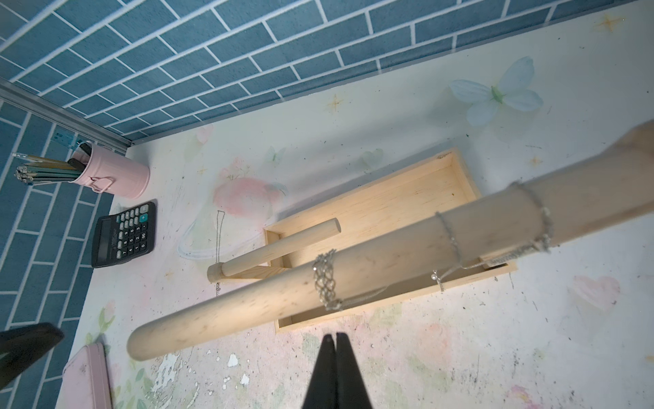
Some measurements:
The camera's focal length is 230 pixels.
<question>If this photo were flipped top-to-bottom, on which side of centre would the black calculator be: right or left?
A: right B: left</question>
<answer>B</answer>
<question>Which direction, left or right, would you tug the black calculator to get it nearer the middle of the image?
A: left B: right</question>
<answer>B</answer>
